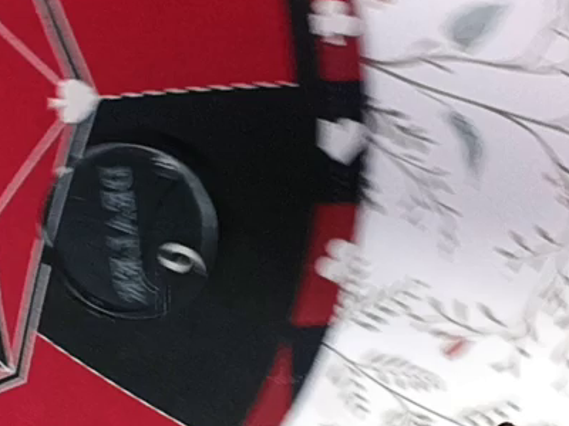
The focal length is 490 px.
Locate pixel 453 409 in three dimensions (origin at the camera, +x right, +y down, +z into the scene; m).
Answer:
(0.068, 0.079, 0.177)

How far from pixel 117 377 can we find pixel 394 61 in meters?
0.152

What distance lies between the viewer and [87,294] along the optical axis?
16.3cm

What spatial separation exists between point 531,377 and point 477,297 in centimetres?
4.8

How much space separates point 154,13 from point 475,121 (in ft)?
0.392

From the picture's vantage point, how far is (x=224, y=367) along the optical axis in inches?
6.63

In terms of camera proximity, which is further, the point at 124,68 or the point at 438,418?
the point at 438,418

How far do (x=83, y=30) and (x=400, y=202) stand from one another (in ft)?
0.417

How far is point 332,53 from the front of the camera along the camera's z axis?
157 millimetres

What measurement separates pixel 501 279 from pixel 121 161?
0.475 feet

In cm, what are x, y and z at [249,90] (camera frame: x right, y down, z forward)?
(-1.1, -4.1, 15.7)

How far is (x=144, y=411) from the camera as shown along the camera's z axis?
0.169 meters

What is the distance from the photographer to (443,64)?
0.161 meters

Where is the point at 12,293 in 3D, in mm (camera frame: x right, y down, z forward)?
(-103, 30, 162)

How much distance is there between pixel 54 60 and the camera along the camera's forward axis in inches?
6.01

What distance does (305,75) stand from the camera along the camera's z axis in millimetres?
158

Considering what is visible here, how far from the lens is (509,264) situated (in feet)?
0.560

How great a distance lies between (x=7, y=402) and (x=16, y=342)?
30 mm

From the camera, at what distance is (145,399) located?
6.65 inches
